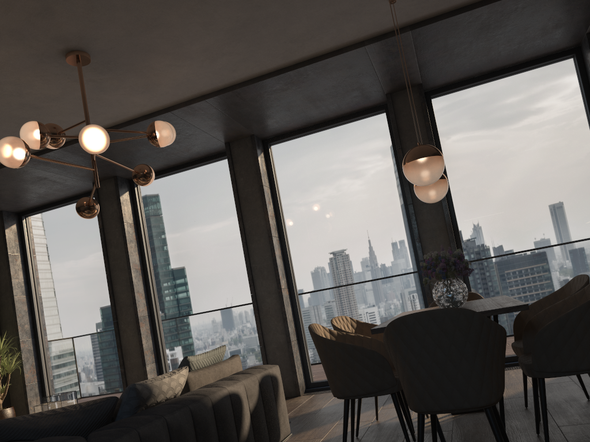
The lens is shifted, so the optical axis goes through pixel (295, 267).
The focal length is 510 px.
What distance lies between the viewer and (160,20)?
3.50 meters

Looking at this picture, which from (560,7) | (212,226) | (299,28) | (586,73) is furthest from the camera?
(212,226)

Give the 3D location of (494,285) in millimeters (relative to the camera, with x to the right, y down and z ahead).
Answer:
(2060, 188, 5264)

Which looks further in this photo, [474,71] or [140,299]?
[140,299]

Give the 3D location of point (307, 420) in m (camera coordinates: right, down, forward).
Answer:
(0.10, 1.30, 4.30)

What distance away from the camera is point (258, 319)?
18.9 feet

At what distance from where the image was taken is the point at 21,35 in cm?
339

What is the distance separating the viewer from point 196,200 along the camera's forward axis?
6.39m

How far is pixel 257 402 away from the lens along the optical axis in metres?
3.14

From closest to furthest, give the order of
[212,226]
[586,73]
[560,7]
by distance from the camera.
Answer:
[560,7], [586,73], [212,226]

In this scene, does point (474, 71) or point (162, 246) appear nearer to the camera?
point (474, 71)

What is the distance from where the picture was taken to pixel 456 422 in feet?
11.2

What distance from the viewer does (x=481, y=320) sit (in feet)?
6.93

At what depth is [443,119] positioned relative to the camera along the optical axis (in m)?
5.46

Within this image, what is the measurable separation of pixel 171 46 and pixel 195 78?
560mm

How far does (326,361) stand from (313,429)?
1271 millimetres

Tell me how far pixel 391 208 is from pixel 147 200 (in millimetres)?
3159

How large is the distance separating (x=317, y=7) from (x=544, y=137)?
9.32 ft

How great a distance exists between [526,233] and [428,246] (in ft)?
3.28

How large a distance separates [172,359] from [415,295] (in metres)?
3.13

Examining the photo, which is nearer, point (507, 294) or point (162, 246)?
point (507, 294)

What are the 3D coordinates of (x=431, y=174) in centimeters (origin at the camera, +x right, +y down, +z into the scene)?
(77, -53, 288)

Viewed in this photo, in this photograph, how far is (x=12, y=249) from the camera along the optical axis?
7038 millimetres
